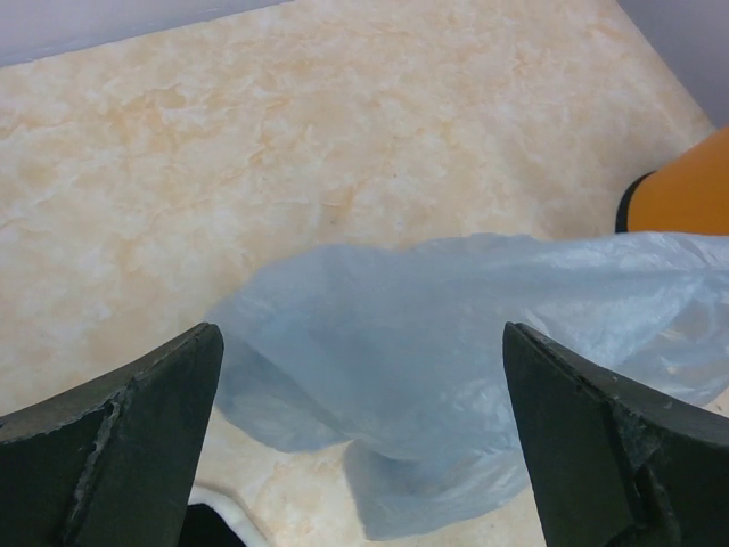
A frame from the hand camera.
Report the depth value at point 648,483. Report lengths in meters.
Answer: 0.074 meters or so.
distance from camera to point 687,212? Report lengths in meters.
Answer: Its depth is about 0.476 meters.
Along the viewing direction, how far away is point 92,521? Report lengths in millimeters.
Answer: About 80 millimeters.
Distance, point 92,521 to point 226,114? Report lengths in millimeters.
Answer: I get 462 millimeters.
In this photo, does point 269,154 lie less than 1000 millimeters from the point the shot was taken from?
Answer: yes
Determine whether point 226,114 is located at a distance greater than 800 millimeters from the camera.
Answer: no
